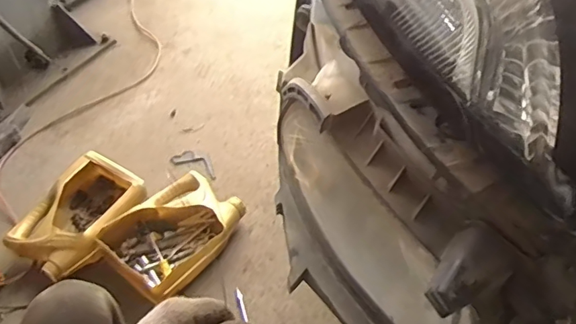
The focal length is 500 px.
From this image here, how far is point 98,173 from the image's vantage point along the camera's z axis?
1.316 m

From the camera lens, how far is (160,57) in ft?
5.516

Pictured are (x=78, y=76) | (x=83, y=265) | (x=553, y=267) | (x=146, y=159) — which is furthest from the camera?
(x=78, y=76)

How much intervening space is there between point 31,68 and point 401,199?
67.33 inches

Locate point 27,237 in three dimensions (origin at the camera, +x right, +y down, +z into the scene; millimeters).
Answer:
(-596, 173, 1135)

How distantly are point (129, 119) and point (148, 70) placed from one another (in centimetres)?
23.0

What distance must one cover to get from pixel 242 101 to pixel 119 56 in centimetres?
51.4

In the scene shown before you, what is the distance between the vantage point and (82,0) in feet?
6.320

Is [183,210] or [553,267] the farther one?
[183,210]

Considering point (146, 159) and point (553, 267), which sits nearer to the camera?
point (553, 267)

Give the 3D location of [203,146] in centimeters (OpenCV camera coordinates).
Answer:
(-23.9, -4.4, 139.9)

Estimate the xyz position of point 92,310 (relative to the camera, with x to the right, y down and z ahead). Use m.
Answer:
(-0.227, 0.172, 0.578)

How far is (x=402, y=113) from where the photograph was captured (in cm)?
24.3

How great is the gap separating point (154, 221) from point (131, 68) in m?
0.664

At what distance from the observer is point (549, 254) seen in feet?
0.823

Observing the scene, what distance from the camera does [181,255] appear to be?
3.768 ft

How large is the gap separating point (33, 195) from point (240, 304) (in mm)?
670

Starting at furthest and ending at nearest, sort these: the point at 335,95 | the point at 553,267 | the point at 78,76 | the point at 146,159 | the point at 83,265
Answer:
the point at 78,76 > the point at 146,159 > the point at 83,265 > the point at 335,95 > the point at 553,267

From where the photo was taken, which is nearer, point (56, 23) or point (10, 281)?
point (10, 281)

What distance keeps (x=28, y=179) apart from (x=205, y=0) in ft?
2.985

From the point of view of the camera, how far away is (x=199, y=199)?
115.8 cm

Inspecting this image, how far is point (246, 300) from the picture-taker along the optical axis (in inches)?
42.18

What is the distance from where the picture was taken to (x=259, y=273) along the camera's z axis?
1.118 metres
